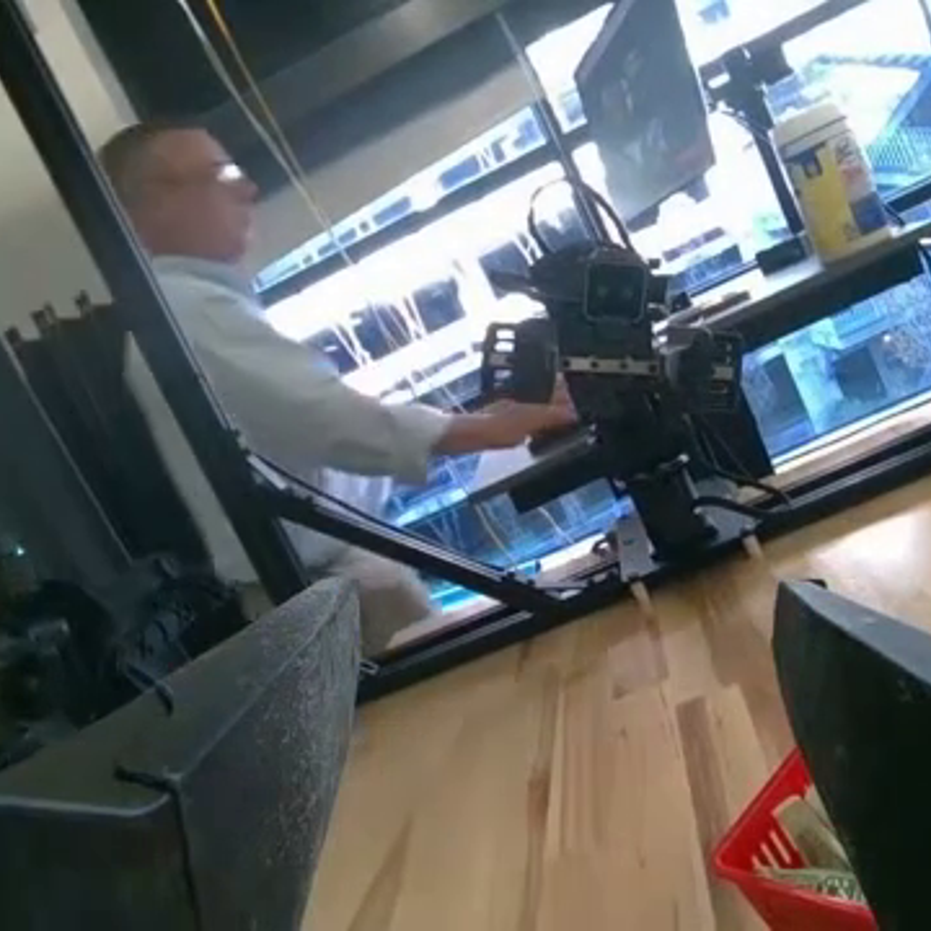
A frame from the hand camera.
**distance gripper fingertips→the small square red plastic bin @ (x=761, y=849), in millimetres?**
270 millimetres

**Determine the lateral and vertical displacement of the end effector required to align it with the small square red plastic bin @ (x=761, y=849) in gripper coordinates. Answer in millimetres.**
92 millimetres to the right / 199 millimetres down

